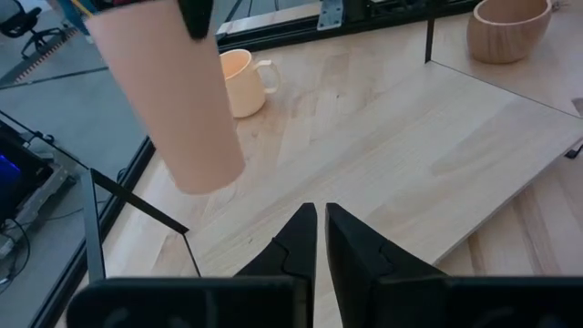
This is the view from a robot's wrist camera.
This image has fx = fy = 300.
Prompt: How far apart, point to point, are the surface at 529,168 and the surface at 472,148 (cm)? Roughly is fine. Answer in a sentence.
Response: A string stretched from the surface at 529,168 to the surface at 472,148 would measure 5 cm.

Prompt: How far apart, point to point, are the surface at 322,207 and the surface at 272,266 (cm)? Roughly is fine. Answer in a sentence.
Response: A string stretched from the surface at 322,207 to the surface at 272,266 would measure 26 cm.

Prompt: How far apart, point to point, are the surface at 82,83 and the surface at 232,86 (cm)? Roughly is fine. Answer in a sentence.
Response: A string stretched from the surface at 82,83 to the surface at 232,86 would measure 349 cm.

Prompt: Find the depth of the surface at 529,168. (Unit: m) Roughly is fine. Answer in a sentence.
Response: The estimated depth of the surface at 529,168 from the camera is 0.28 m.

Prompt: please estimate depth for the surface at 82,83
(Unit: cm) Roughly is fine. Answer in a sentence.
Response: The surface at 82,83 lies at roughly 311 cm from the camera.

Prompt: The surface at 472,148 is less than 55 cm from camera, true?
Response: yep

